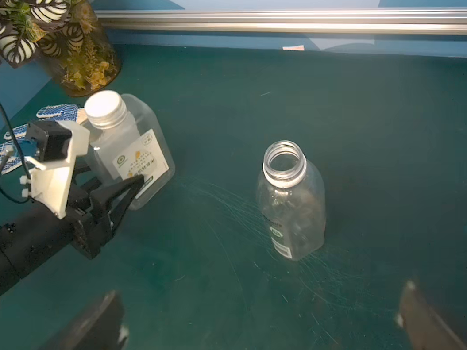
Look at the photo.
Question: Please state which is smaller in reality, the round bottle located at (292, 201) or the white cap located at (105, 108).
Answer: white cap

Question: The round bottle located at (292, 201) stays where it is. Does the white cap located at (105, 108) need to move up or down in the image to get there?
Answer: down

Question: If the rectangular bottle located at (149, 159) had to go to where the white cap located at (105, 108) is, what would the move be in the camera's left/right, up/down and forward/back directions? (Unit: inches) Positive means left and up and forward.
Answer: (1.1, 2.3, -2.4)

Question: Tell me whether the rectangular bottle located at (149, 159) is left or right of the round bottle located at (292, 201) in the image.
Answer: left

